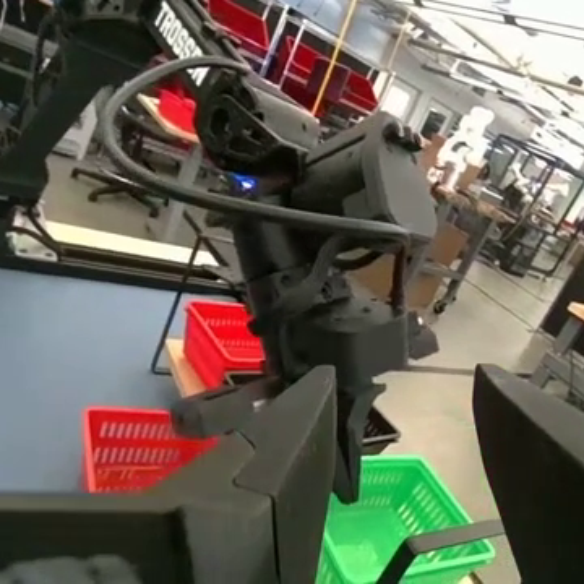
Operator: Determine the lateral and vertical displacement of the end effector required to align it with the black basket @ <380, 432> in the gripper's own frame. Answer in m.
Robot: You'd move 0.015 meters right and 0.251 meters down.
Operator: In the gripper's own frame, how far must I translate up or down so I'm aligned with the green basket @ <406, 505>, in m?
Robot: It's 0.296 meters down in the gripper's frame.
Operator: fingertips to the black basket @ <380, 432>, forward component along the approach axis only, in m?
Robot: 0.339 meters from the fingertips.
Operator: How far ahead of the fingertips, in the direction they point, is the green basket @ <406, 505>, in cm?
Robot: 28.9 centimeters forward.
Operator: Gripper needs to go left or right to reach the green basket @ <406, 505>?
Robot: I'd say right.
